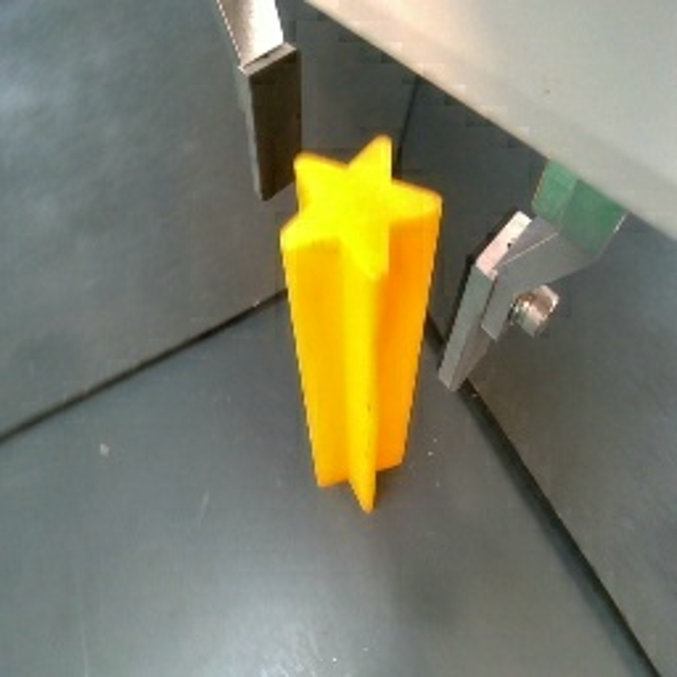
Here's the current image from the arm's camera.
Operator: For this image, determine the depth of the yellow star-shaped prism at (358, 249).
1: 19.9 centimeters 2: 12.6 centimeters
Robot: 2: 12.6 centimeters
